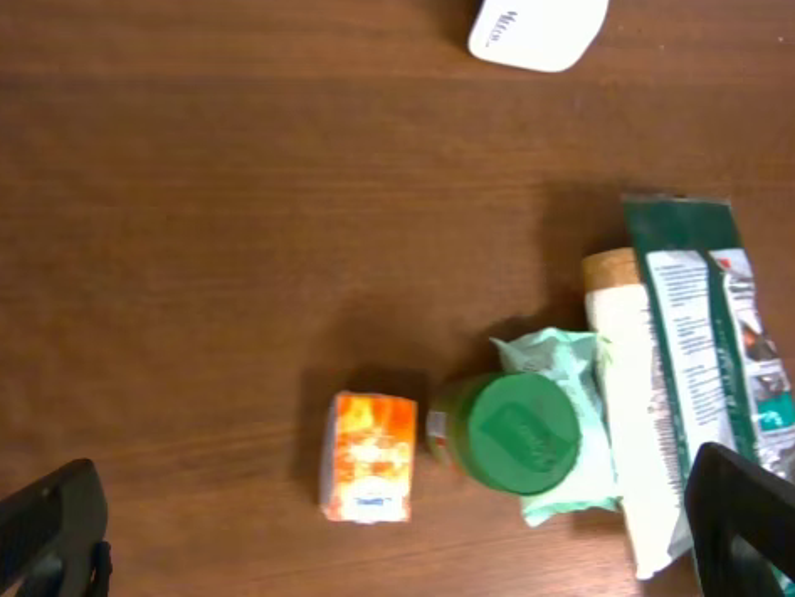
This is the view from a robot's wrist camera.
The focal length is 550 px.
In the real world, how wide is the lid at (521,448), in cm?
Probably around 6.4cm.
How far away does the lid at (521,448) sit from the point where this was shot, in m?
Close to 0.293m.
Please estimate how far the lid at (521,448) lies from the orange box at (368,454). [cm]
9.2cm
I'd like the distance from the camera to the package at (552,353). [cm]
I'd estimate 37.0cm.
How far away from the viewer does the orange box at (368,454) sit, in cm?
Approximately 33.0cm.
